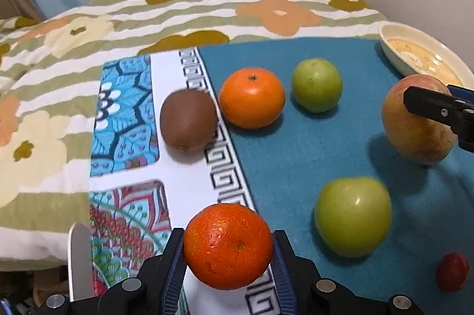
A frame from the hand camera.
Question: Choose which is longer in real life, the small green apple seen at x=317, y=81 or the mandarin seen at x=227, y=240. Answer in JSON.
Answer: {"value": "small green apple"}

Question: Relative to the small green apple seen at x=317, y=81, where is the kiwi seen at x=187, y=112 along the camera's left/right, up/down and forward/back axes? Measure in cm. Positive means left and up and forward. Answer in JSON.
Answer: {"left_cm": 11.2, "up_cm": -3.5, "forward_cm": -1.7}

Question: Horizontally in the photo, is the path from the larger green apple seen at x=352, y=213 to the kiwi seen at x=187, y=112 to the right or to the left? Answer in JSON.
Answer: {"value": "left"}

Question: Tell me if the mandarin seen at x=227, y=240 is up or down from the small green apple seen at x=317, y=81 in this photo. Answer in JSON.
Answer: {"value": "down"}

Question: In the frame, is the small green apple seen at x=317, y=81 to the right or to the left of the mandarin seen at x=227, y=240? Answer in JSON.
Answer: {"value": "right"}

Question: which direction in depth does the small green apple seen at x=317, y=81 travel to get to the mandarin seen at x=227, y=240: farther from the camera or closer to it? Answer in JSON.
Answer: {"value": "closer"}

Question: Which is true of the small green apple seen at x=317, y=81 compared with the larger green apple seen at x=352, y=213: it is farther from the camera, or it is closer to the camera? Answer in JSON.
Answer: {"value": "farther"}

